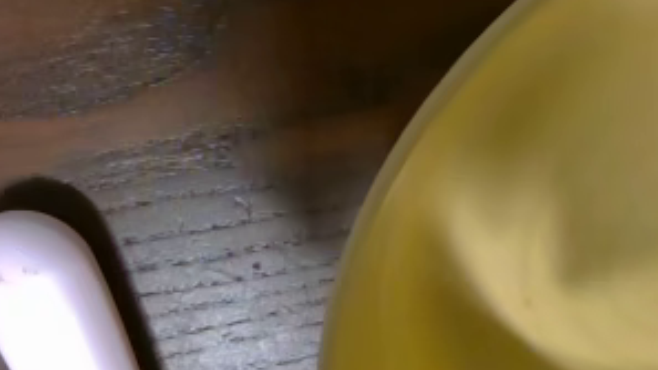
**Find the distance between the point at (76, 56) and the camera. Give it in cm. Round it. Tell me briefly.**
The camera sees the point at (76, 56) at a depth of 12 centimeters.

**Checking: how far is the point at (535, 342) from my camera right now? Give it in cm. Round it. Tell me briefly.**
In camera coordinates, the point at (535, 342) has a depth of 12 centimeters.

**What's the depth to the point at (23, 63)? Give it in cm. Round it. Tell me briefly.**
From the viewpoint of this photo, the point at (23, 63) is 12 centimeters away.

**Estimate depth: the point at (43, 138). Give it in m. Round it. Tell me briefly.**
The camera is separated from the point at (43, 138) by 0.12 meters.

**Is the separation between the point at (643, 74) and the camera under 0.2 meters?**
yes

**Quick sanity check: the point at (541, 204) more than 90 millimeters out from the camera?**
yes

